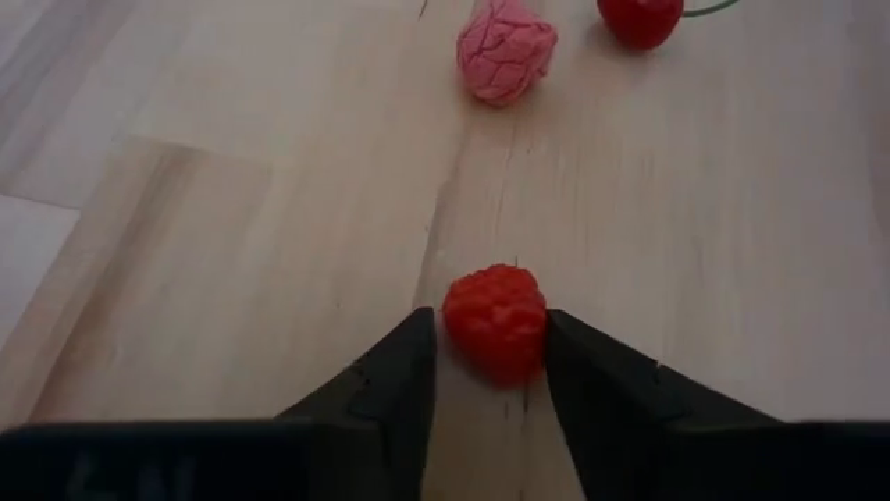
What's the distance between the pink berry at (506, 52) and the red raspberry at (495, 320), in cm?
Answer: About 7.5 cm apart.
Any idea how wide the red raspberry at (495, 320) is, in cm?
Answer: Probably around 2.3 cm.
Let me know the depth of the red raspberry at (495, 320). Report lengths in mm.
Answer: The depth is 100 mm.
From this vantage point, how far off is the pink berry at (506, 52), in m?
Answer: The pink berry at (506, 52) sits about 0.124 m away.
